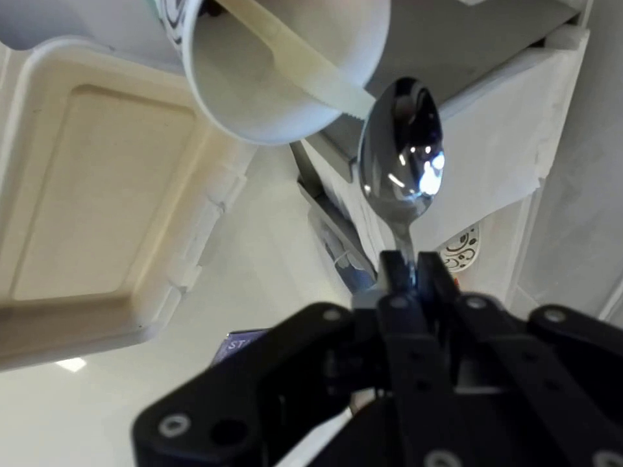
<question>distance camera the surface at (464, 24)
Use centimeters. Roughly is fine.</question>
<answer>The depth is 28 cm.</answer>
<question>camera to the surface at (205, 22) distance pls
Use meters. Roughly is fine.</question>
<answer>Depth: 0.26 m.</answer>
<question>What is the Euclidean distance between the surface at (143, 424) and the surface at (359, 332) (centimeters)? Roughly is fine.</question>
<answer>About 6 cm apart.</answer>
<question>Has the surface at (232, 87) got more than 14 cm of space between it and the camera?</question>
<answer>Yes</answer>
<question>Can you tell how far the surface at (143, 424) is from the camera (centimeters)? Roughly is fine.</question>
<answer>Around 8 cm.</answer>
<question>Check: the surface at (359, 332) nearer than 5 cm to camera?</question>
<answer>No</answer>
